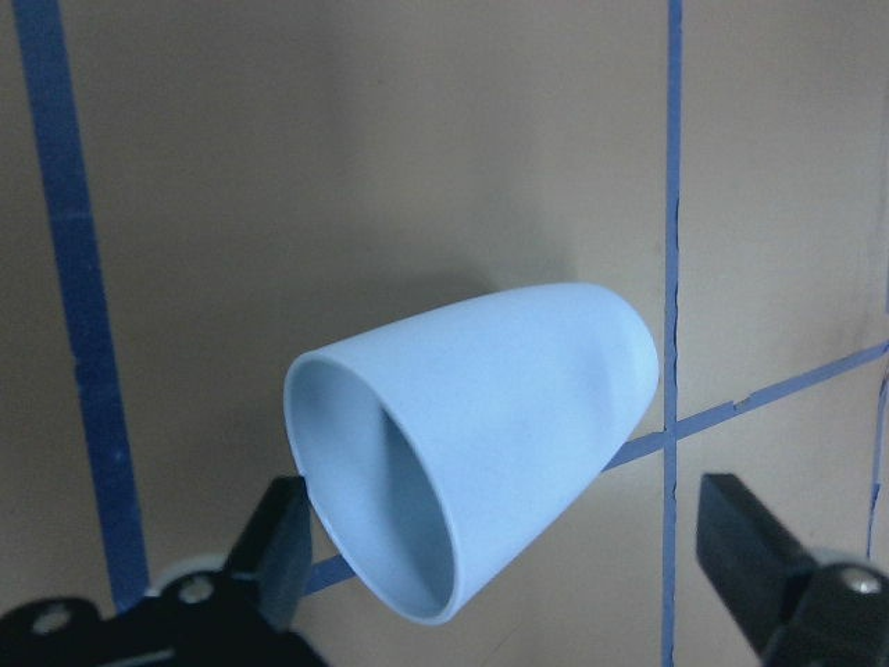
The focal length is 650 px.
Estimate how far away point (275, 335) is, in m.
0.197
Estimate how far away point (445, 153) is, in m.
0.224
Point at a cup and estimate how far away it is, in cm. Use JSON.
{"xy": [449, 427], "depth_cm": 15.0}
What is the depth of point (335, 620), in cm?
22.2
